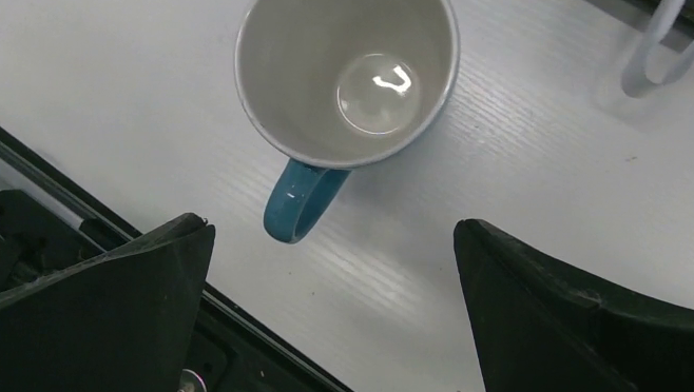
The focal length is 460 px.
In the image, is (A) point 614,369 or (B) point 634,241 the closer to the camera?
(A) point 614,369

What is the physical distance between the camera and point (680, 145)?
23.0cm

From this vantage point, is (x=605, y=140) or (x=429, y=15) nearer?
(x=429, y=15)

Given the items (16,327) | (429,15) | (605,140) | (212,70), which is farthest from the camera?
(212,70)

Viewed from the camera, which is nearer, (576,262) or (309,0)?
(309,0)

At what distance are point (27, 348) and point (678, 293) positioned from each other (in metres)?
0.274

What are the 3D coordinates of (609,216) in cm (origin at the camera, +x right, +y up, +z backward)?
(13.6, -1.0, -23.8)

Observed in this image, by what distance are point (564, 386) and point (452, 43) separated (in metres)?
0.110

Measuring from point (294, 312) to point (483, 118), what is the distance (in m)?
0.156

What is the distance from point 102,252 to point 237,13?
6.85 inches

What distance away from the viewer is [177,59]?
281 millimetres

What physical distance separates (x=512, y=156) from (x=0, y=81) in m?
0.343

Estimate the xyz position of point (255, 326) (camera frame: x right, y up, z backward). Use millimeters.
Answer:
(-55, -79, -279)

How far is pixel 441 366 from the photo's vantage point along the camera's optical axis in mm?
260

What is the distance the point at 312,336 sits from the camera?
0.898 feet

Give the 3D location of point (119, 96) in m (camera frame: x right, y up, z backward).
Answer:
(-0.148, 0.065, -0.290)

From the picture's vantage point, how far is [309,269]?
0.272m

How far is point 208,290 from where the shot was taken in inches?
11.21

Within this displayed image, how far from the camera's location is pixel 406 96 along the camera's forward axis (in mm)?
255

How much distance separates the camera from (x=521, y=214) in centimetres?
24.7

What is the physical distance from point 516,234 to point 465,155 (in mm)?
50

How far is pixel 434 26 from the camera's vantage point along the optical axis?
0.169m

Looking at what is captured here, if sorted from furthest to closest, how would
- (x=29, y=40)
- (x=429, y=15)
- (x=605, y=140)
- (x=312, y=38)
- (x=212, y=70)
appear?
(x=29, y=40)
(x=212, y=70)
(x=605, y=140)
(x=312, y=38)
(x=429, y=15)
